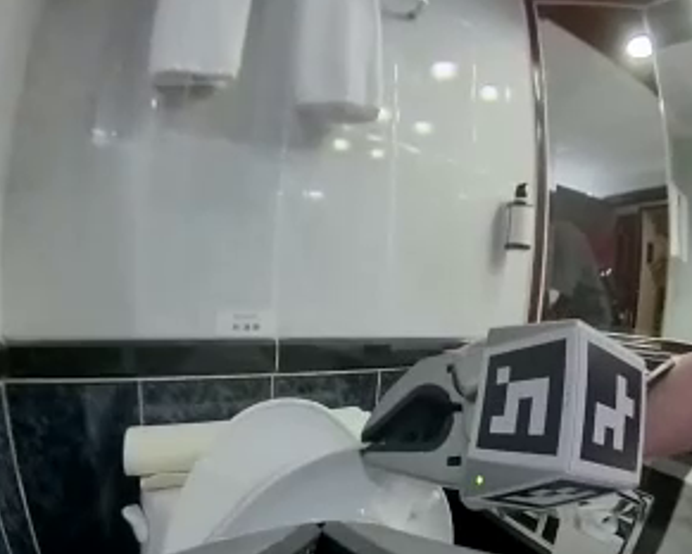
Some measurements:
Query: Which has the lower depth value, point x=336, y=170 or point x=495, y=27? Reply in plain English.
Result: Point x=336, y=170 is closer to the camera.
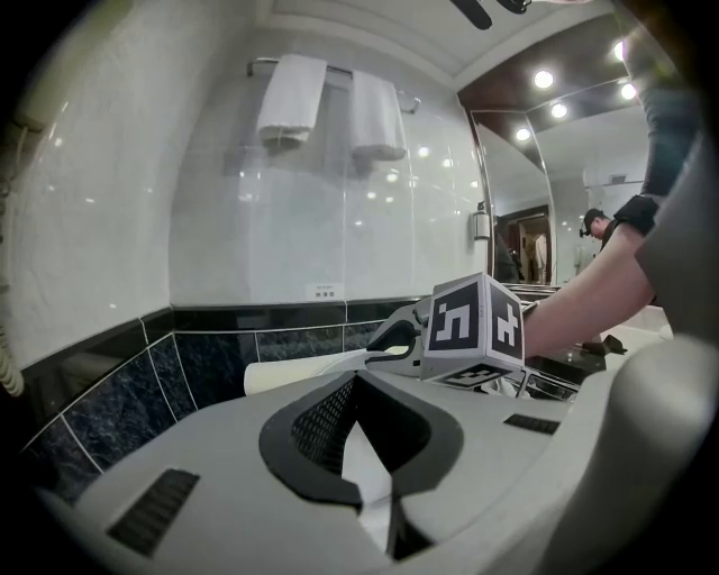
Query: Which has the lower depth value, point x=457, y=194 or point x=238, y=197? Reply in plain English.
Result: Point x=238, y=197 is closer to the camera.
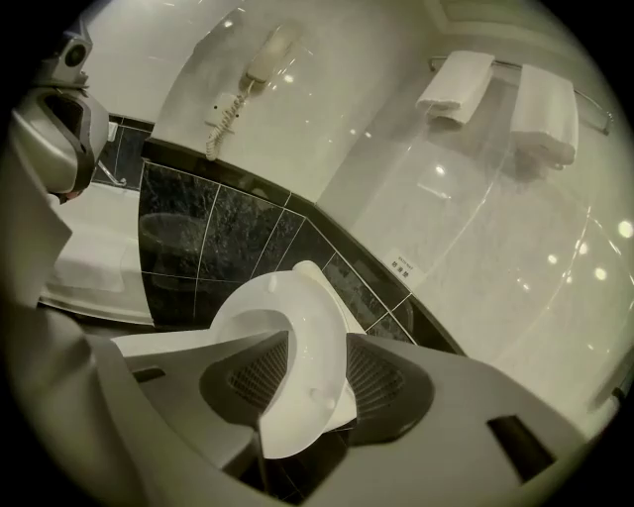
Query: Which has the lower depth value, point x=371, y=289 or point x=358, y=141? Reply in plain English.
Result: Point x=371, y=289 is closer to the camera.
